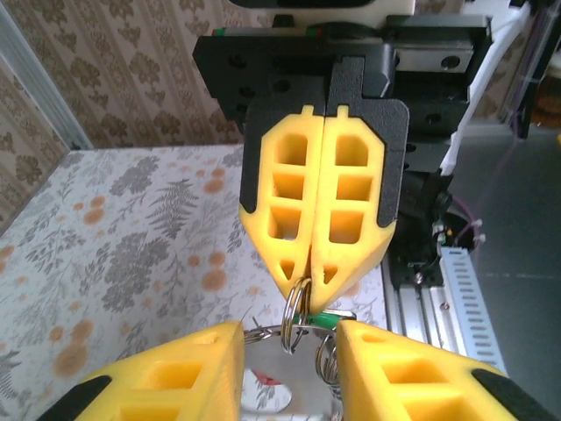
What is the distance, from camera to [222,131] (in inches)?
32.41

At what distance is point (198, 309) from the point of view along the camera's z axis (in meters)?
0.501

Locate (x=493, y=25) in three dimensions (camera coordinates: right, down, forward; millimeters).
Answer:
(224, -197, 359)

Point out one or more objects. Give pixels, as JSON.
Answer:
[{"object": "flat metal tag", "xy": [289, 373]}]

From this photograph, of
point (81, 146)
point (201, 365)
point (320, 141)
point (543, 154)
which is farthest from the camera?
point (81, 146)

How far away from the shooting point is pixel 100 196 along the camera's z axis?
700mm

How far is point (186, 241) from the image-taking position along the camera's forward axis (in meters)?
0.593

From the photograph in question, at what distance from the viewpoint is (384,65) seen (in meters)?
0.110

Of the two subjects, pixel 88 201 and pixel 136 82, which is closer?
pixel 88 201

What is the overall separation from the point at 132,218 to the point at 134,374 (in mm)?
633

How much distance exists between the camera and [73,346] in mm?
482

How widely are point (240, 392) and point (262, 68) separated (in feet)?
0.346

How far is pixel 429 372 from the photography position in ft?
0.227

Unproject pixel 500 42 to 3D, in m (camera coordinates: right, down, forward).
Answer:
(0.235, -0.182, 0.365)

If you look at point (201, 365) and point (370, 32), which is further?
point (370, 32)

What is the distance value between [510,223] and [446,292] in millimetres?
179

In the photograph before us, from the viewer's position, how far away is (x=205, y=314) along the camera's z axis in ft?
1.622

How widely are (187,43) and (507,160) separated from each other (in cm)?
66.0
